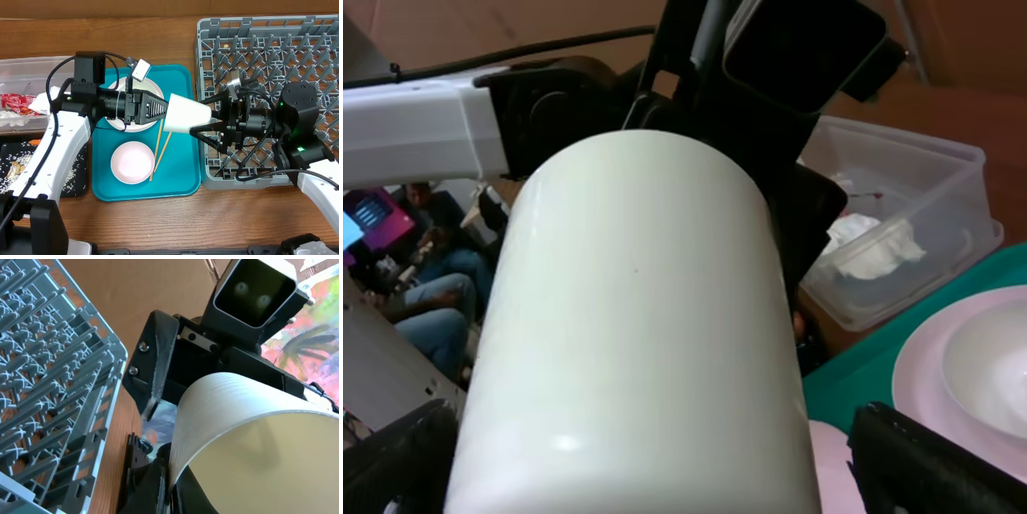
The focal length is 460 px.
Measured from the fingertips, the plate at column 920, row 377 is 14.6 in away.
